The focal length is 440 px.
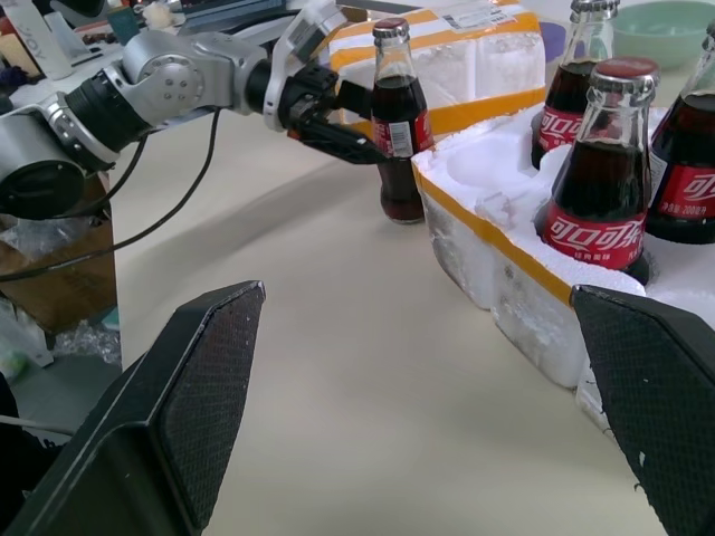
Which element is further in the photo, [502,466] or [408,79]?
[408,79]

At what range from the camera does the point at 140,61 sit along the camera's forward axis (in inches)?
13.23

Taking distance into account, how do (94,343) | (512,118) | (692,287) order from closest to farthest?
(692,287), (512,118), (94,343)

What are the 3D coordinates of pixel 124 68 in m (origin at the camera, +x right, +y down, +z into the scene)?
(-0.186, -0.160, 0.349)

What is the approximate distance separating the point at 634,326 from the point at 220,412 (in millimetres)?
74

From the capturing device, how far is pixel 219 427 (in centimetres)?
7.4

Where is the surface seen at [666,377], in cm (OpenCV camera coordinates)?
(4.9, 1.8, 7.0)

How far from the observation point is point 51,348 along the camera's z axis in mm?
1363

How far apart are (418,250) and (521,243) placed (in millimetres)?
158

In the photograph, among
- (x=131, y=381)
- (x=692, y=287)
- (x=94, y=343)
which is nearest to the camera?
(x=131, y=381)

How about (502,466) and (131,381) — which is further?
(502,466)

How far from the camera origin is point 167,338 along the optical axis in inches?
2.75

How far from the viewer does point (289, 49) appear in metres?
0.36

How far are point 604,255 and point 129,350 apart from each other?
0.36 metres

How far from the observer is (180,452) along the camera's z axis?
2.40 inches

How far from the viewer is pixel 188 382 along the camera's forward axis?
0.210 ft

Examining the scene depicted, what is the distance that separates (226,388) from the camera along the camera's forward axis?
0.08m

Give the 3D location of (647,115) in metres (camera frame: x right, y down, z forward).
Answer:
(0.134, -0.070, 0.201)

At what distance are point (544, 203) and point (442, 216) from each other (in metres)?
0.07

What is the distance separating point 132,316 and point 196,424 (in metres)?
0.38

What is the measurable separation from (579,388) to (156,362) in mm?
256

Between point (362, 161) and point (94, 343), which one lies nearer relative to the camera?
point (362, 161)

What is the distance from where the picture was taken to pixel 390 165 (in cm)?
38.5
